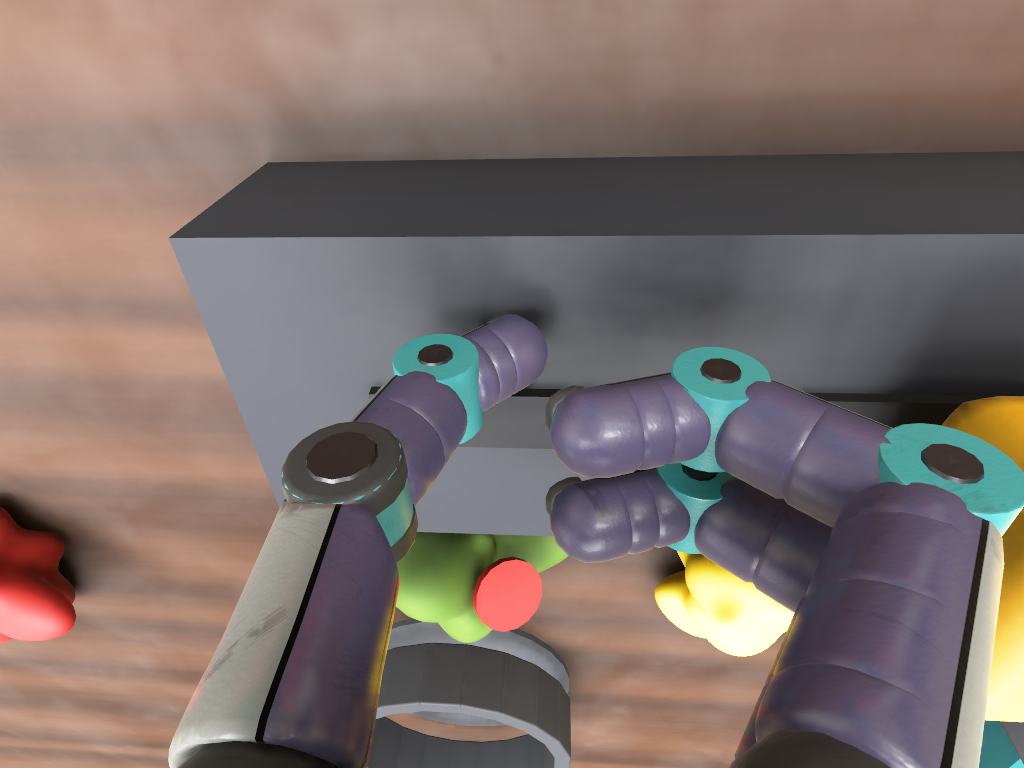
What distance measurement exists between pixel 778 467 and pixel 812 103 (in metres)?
0.108

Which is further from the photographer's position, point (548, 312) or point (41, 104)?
point (41, 104)

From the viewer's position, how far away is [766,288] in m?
0.115

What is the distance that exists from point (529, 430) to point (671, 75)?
0.090 m

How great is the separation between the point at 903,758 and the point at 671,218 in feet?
0.313

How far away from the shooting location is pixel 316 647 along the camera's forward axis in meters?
0.061

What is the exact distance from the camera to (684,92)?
14.0cm

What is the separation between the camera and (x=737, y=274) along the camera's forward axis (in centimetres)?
11.4

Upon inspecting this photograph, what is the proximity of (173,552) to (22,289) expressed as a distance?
13.6cm

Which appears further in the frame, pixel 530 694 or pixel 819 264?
pixel 530 694

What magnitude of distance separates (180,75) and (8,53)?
43mm

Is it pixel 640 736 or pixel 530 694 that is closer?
pixel 530 694

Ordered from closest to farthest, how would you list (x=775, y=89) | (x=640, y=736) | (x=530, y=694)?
1. (x=775, y=89)
2. (x=530, y=694)
3. (x=640, y=736)

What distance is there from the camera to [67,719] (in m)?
0.397

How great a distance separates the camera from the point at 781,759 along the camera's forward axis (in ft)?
0.147

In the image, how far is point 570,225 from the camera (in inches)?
4.55

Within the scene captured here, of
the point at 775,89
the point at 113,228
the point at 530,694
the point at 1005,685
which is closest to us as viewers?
the point at 1005,685

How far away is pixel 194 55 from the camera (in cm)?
14.2

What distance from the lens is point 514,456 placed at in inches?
5.82

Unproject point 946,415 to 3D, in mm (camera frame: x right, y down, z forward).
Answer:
(95, 7, 127)

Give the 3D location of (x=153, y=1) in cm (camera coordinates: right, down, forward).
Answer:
(-8.4, -8.9, 13.6)

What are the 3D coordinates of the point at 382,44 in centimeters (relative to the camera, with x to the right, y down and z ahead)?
(-3.1, -8.0, 13.8)

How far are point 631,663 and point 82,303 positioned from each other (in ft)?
0.942
